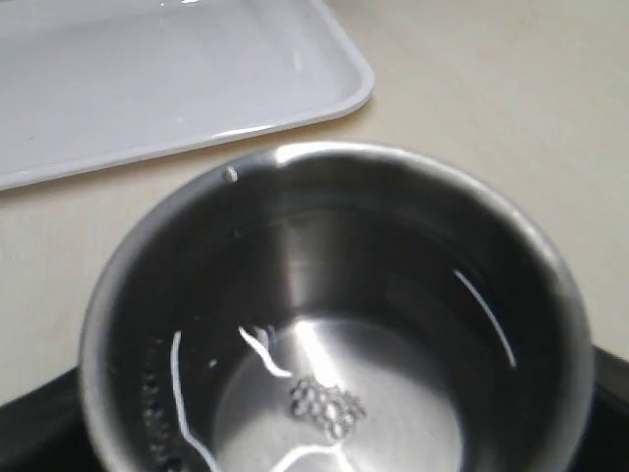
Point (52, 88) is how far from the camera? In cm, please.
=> Roughly 25.7 cm from the viewpoint.
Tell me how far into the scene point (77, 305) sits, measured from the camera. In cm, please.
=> Looks like 16.3 cm.
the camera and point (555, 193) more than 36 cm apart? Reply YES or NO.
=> NO
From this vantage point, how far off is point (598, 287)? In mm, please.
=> Roughly 163 mm.
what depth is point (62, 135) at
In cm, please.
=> 22.9 cm from the camera.
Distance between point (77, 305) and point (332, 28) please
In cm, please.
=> I get 19.5 cm.
